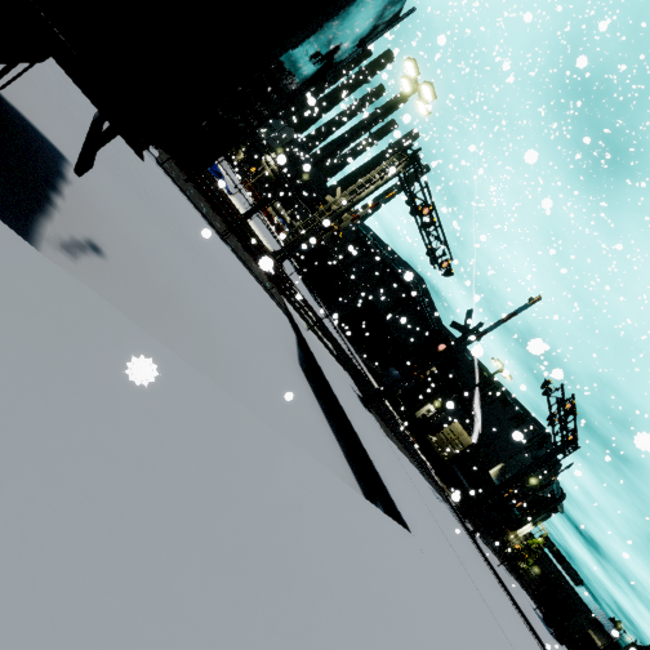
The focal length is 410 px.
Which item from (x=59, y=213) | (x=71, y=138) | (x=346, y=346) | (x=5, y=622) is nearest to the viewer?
(x=5, y=622)

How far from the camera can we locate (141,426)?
2158 mm

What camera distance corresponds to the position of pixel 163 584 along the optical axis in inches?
63.9

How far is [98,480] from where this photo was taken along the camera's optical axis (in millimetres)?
1666

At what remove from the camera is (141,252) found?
546 cm

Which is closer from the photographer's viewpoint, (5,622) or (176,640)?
(5,622)

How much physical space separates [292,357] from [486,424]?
60.6 m

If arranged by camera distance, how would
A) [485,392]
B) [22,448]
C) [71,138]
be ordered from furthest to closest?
[485,392] > [71,138] > [22,448]

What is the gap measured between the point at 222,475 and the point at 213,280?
5.89 metres

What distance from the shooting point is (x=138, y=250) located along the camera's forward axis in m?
5.41

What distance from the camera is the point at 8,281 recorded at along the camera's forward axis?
1995mm

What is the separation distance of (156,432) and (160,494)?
375mm

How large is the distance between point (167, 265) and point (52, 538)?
5.26m

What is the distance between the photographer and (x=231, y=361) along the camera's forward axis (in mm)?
5909

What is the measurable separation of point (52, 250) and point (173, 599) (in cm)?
304

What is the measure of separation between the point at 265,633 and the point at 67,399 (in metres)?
1.46

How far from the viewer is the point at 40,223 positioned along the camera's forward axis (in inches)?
143

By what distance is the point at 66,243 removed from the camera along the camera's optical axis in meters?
3.83

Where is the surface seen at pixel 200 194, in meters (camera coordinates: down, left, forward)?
(-3.25, 3.12, 10.53)

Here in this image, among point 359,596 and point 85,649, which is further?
point 359,596

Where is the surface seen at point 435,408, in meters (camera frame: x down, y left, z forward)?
(10.54, -13.83, 51.18)

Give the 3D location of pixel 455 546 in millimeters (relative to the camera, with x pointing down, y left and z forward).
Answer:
(8290, -4891, 15025)

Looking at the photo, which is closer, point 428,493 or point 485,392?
point 428,493
